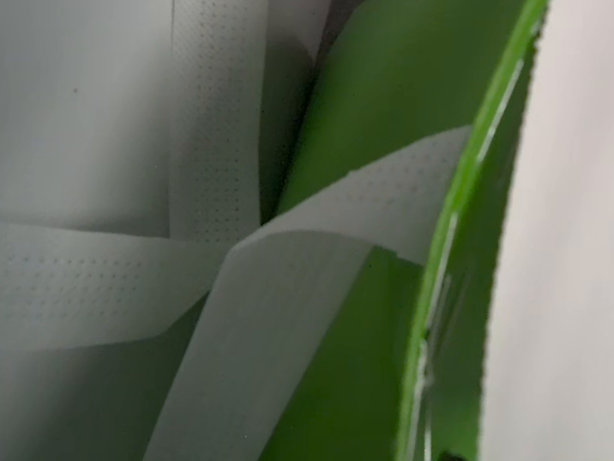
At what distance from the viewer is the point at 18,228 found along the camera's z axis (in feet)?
0.440

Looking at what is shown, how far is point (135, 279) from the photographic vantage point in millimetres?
153

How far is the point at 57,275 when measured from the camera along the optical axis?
0.463 feet

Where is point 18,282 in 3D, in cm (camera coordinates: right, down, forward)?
(-5.6, 0.9, 13.7)

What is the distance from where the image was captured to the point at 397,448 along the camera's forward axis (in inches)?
2.92

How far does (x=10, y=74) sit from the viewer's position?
0.131 m

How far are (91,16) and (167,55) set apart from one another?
0.064ft

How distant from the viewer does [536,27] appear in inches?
2.72

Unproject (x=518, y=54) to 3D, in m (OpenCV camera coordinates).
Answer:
(0.027, -0.021, 0.069)

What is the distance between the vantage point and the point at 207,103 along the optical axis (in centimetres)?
16.2

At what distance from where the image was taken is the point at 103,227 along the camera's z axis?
0.149 m

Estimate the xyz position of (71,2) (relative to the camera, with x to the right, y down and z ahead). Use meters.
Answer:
(-0.049, -0.047, 0.137)

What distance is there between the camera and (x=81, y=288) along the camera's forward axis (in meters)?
0.145
